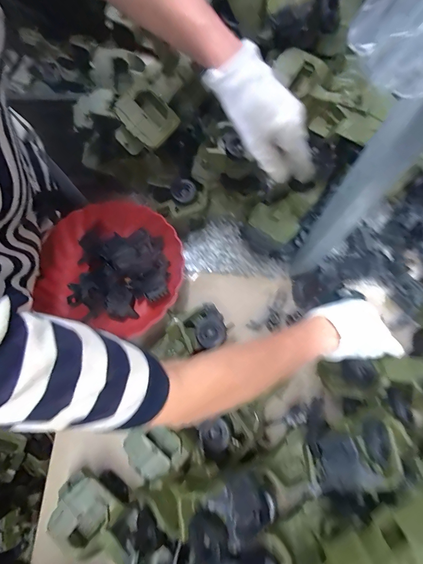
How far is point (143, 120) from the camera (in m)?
0.44
